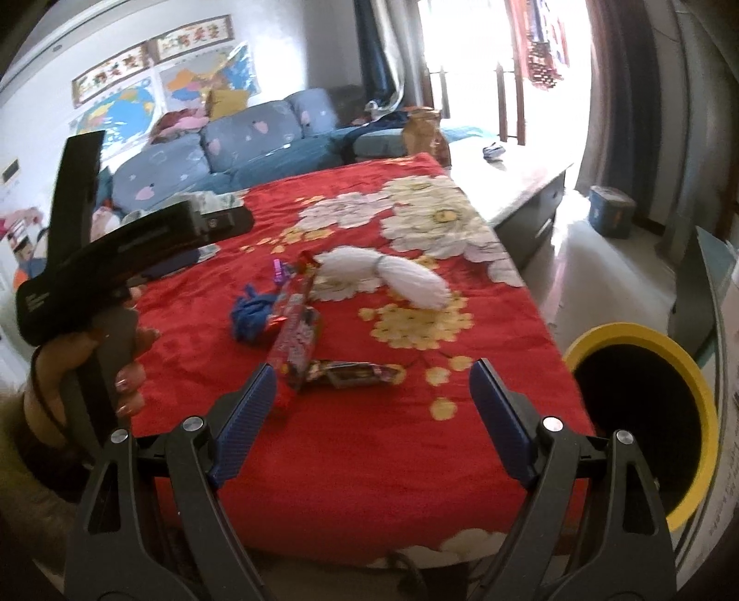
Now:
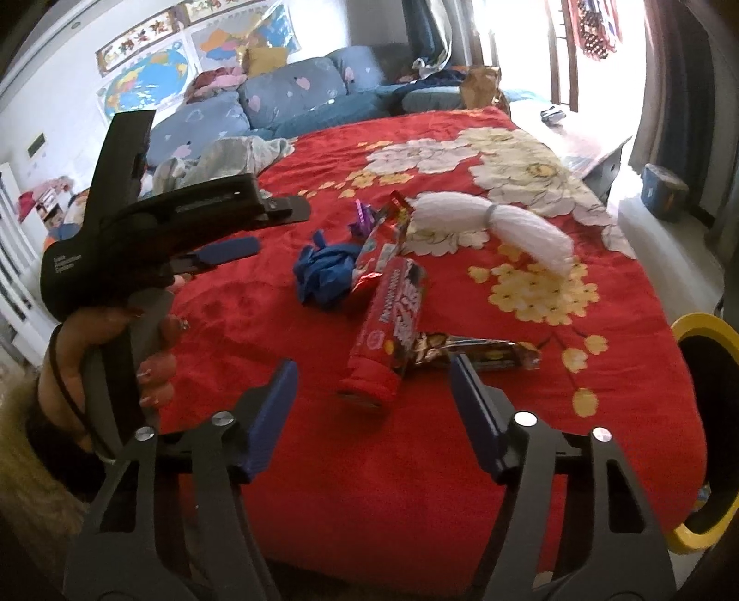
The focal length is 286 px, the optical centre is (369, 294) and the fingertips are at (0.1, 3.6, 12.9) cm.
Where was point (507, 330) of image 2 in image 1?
[380, 356]
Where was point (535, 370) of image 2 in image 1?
[399, 384]
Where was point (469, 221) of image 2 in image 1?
[361, 272]
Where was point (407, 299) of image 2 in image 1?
[300, 335]
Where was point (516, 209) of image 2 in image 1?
[397, 259]
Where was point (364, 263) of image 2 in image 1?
[277, 310]
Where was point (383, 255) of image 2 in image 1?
[290, 303]
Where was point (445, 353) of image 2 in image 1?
[326, 374]
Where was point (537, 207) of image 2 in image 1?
[432, 252]
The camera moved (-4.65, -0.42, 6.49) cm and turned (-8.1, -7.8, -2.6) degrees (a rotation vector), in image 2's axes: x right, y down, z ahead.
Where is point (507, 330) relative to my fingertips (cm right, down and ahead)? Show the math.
Match in image 1: (380, 356)
Lens distortion: too large to triangulate
Depth: about 16.1 cm
Right of the camera: about 8.5 cm
Down from the camera: about 2.2 cm
Offset = (right, down, depth) - fingertips = (8.5, 2.2, 16.1) - (0.1, 3.6, 12.9) = (8.4, -1.4, 3.2) cm
Between the fingers? no
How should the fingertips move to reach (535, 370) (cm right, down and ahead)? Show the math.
Match in image 1: (399, 384)
Lens distortion: too large to triangulate
Depth: about 13.8 cm
Right of the camera: about 9.4 cm
Down from the camera: about 4.3 cm
Offset = (right, down, depth) - fingertips = (9.4, 4.3, 13.8) - (0.1, 3.6, 12.9) = (9.3, 0.7, 0.9) cm
Between the fingers? no
